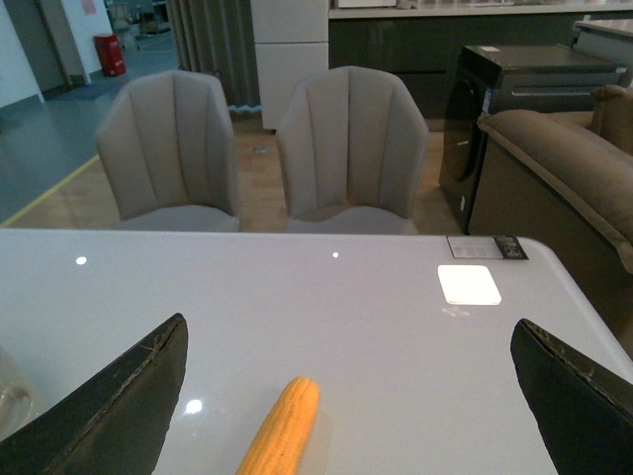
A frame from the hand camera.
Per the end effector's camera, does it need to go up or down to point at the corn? Down.
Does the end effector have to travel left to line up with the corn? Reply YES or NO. YES.
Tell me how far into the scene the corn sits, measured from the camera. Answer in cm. Approx. 38.4 cm.
